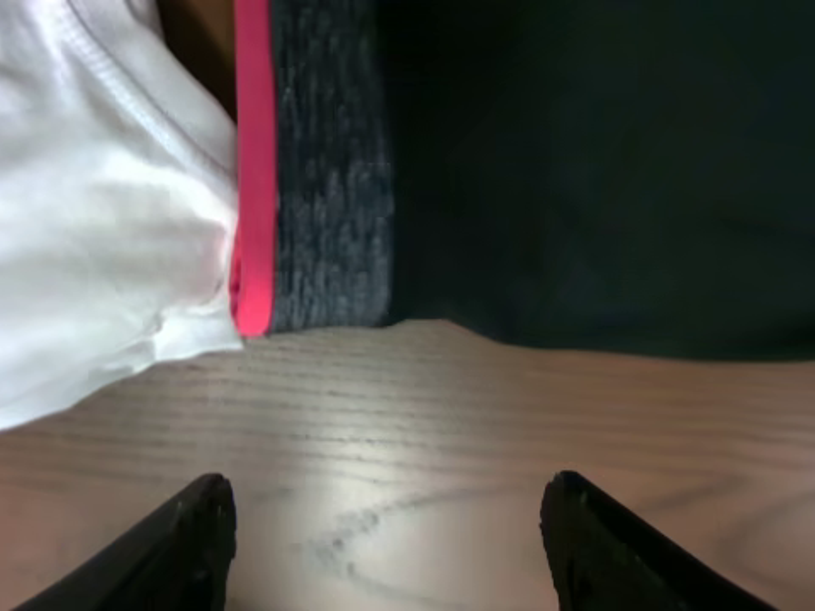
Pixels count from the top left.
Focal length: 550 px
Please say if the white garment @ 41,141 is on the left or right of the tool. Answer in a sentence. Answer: To bring the tool in line with the white garment @ 41,141, nudge it left.
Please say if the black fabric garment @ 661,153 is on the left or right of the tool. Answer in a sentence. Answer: To bring the tool in line with the black fabric garment @ 661,153, nudge it right.
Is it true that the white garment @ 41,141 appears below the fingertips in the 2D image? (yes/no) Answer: No.
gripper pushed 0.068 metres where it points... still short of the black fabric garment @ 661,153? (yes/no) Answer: yes
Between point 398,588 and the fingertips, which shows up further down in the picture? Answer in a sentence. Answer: Point 398,588 is further down in the picture.
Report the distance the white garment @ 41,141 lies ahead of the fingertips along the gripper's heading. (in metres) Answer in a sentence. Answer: The forward distance from the fingertips along the gripper's pointing direction to the white garment @ 41,141 is 0.077 metres.
